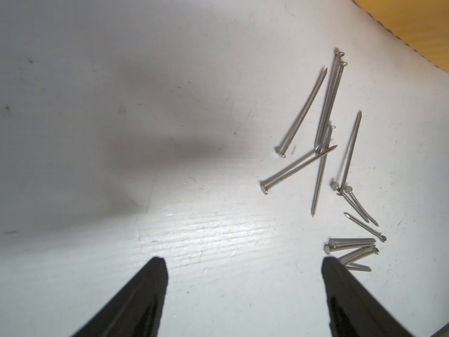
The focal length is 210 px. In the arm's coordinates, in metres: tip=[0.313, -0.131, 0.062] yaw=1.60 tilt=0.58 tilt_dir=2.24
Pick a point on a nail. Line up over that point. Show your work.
Nail: at (283, 175)
Spot straight below the gripper: (213, 220)
Error right in the image ≈ 0.056 m
Error up in the image ≈ 0.022 m
Image right, in the arm's axes = (cos(yaw), sin(yaw)) = (cos(1.60), sin(1.60)) = (-0.029, 1.000)
Image up, in the arm's axes = (-sin(yaw), cos(yaw)) = (-1.000, -0.029)
Move = error right · image right + error up · image up = 0.056 · (-0.029, 1.000) + 0.022 · (-1.000, -0.029) = (-0.024, 0.055) m
New position = tip + move = (0.313, -0.131) + (-0.024, 0.055) = (0.289, -0.076) m
Distance to move = √((-0.024)² + 0.055²) = 0.060 m
Already lined up (within 0.02 m)? 0.060 ≥ 0.02, so no
